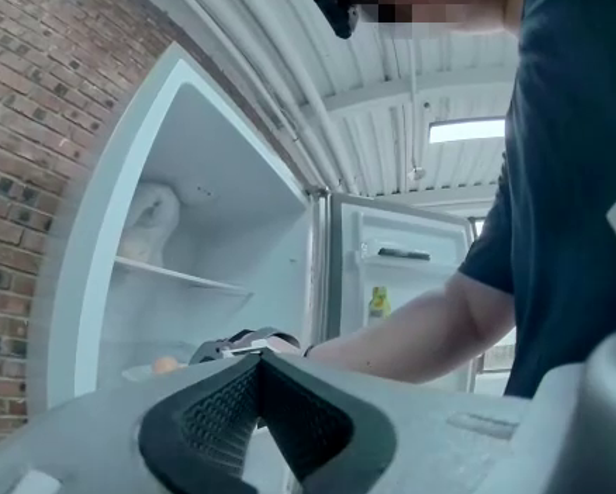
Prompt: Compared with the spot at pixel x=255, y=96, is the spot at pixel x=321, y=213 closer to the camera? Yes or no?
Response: yes

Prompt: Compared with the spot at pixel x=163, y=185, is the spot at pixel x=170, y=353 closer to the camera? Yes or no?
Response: no

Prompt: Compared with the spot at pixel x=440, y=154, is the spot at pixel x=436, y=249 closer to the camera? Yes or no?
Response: yes

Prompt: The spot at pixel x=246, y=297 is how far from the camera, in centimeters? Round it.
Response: 56 cm

